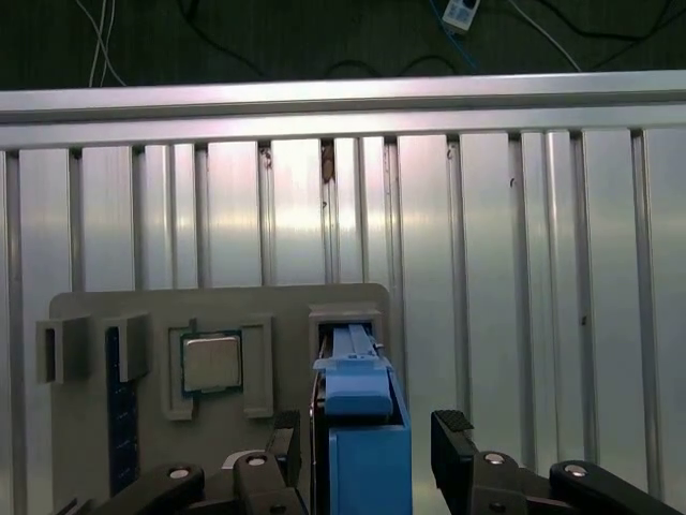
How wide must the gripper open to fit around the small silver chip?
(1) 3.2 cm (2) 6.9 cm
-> 1
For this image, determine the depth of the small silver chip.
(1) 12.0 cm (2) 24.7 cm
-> 2
